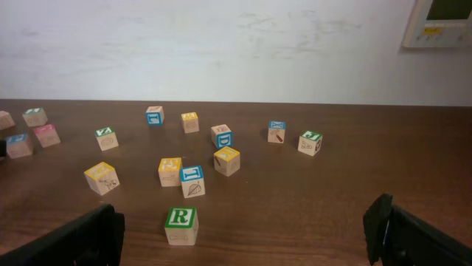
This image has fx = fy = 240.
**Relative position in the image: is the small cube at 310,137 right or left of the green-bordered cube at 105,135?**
right

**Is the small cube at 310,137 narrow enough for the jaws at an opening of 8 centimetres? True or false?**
true

